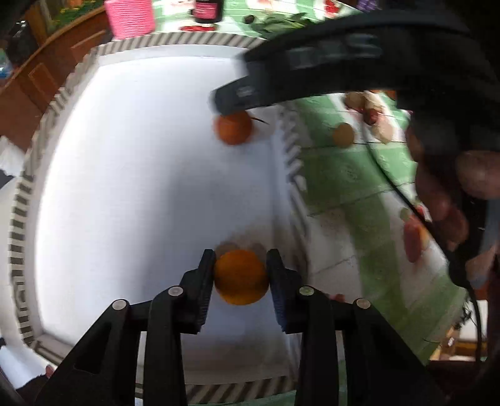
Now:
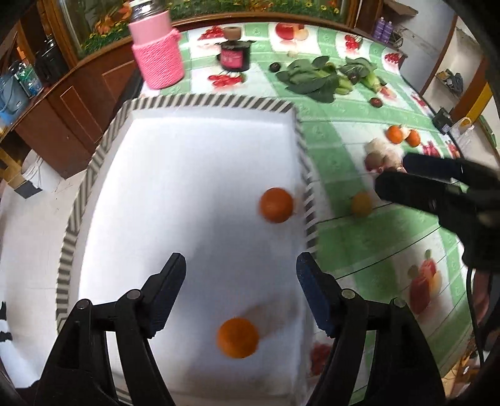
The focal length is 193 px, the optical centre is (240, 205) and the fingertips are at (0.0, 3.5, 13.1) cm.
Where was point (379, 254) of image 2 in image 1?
[367, 190]
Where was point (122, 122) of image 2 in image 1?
[88, 67]
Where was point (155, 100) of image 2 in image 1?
[124, 42]
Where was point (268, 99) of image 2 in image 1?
[241, 35]
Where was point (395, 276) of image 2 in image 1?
[386, 214]
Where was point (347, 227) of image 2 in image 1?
[329, 158]
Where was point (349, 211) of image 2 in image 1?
[330, 142]
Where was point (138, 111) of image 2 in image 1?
[105, 56]
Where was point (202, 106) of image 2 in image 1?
[173, 44]
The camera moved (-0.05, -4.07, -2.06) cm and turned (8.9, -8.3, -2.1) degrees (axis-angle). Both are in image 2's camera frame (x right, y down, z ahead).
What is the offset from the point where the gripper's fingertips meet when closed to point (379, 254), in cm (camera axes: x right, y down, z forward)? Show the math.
Same point in image 1: (367, 190)
Lens distortion: too large to triangulate
Depth by eye ≈ 16.7 cm
Right of the camera ≈ 15.2 cm
Down from the camera ≈ 5.5 cm
From the fingertips = (right, down, depth) − fingertips = (15.2, 5.5, 16.7) − (0.0, 3.5, 13.1) = (15.2, 2.0, 3.6) cm
Is that point where the fingertips would close? no
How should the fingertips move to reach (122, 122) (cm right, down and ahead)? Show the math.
Same point in image 1: (88, 67)
Lens distortion: too large to triangulate
Depth by eye ≈ 20.2 cm
Right of the camera ≈ -15.5 cm
Down from the camera ≈ -10.8 cm
From the fingertips = (right, down, depth) − fingertips = (-15.5, -10.8, 20.2) − (0.0, 3.5, 13.1) = (-15.5, -14.3, 7.1) cm
Is that point where the fingertips would close? no
